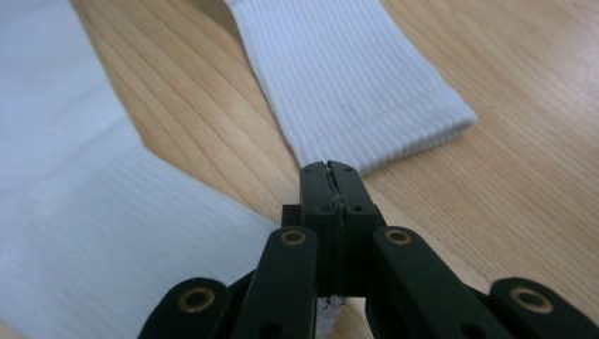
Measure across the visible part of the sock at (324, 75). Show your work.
Actual span ≈ 6.8 cm
Edges: (269, 102), (405, 38)
Span in pixels = √((405 − 269)² + (102 − 38)²) = 150 px
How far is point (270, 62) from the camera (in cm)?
13.4
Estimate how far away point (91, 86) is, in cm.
13.9
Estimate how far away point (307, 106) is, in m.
0.115
